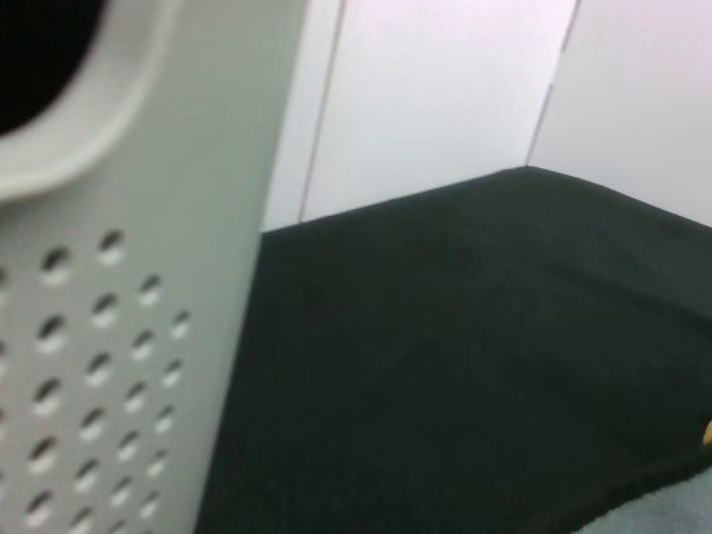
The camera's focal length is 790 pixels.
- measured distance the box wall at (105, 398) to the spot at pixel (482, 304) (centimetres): 39.3
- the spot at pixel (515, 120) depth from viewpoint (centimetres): 78.2
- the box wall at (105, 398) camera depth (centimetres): 12.8
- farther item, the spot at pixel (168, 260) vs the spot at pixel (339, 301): spot at pixel (339, 301)
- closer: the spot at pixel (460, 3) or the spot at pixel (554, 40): spot at pixel (460, 3)
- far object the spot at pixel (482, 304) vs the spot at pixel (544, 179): spot at pixel (544, 179)
